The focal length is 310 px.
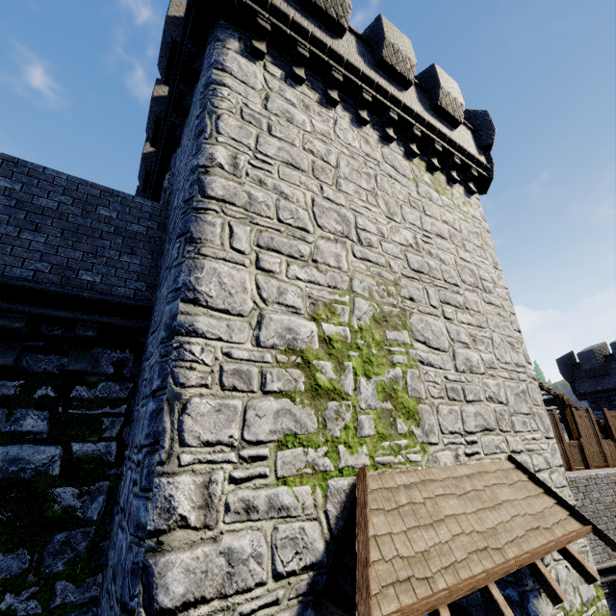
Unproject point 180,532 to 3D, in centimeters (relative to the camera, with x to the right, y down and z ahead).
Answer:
(-130, 229, 314)

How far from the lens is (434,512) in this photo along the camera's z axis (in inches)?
179

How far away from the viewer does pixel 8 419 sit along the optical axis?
487cm

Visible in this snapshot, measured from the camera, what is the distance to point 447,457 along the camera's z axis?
221 inches

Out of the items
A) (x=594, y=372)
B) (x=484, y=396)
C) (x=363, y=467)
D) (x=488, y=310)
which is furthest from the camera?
(x=594, y=372)

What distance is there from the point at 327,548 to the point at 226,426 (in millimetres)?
2020

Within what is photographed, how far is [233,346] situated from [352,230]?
3687 mm

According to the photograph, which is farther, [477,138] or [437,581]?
[477,138]

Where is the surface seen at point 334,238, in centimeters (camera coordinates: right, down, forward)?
(52, -137, 603)

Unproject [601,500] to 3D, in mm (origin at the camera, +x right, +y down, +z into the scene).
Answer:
(10081, 6605, 10594)

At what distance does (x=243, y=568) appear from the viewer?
3.33m

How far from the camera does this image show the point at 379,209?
7.27 meters

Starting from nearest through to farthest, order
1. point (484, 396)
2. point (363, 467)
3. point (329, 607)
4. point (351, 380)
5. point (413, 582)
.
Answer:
point (329, 607) < point (413, 582) < point (363, 467) < point (351, 380) < point (484, 396)

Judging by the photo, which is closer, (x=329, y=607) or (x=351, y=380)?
(x=329, y=607)

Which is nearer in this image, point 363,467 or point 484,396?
point 363,467

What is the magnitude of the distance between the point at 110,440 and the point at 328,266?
16.4ft

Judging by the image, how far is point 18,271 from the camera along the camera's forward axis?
5.19m

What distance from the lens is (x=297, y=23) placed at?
7160mm

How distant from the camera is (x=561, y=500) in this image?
20.1ft

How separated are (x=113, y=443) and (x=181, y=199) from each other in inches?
175

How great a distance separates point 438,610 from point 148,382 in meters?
4.54

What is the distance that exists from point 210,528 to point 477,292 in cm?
825

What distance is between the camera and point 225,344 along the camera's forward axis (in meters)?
4.09
